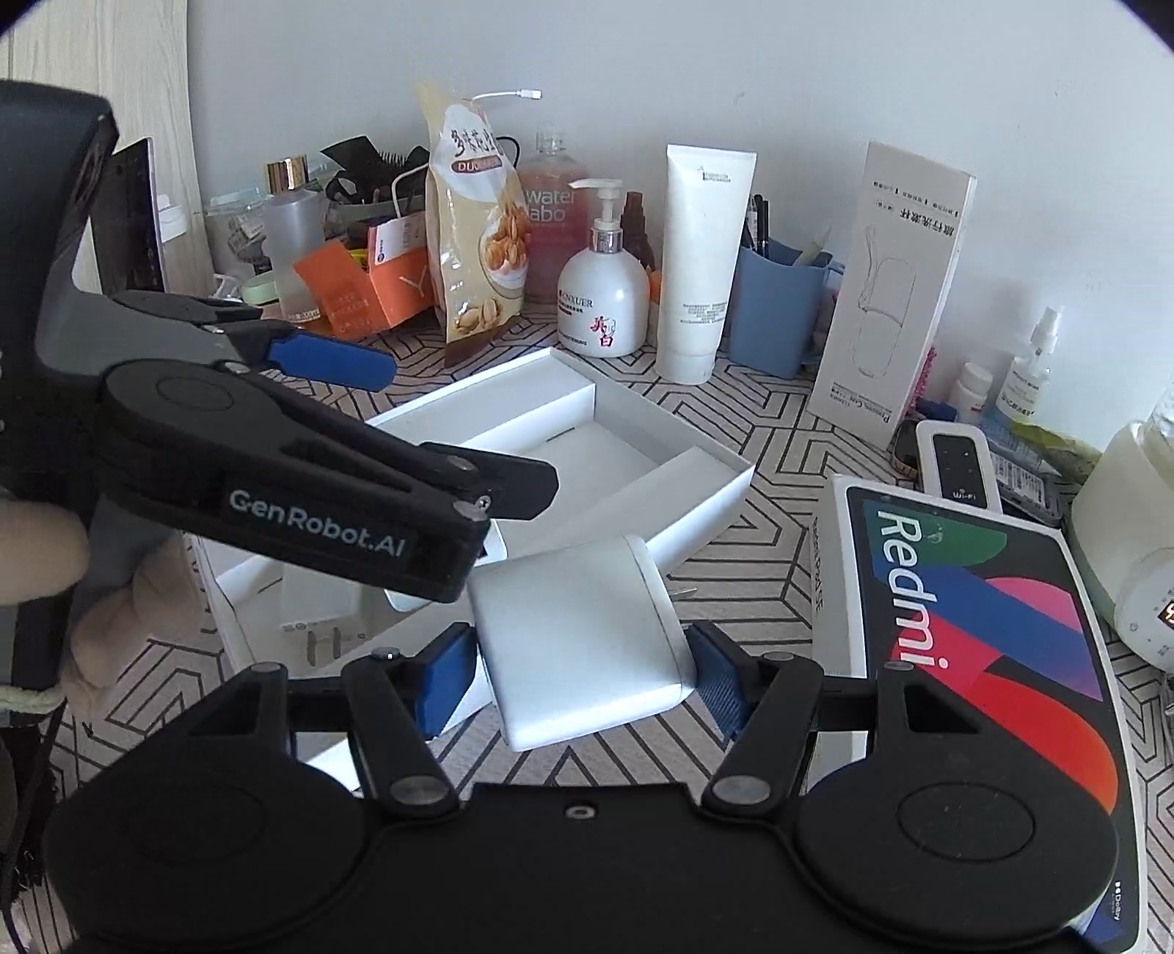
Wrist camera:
Can you confirm whether the flat white square power adapter at [588, 646] is wider than 10 cm?
no
Horizontally in the image, is the flat white square power adapter at [588, 646] on the left or the right of the colourful Redmi tablet box at [984, 646]?
left
Would getting the flat white square power adapter at [588, 646] to the colourful Redmi tablet box at [984, 646] involve moving it closer to the camera or farther from the camera?
farther
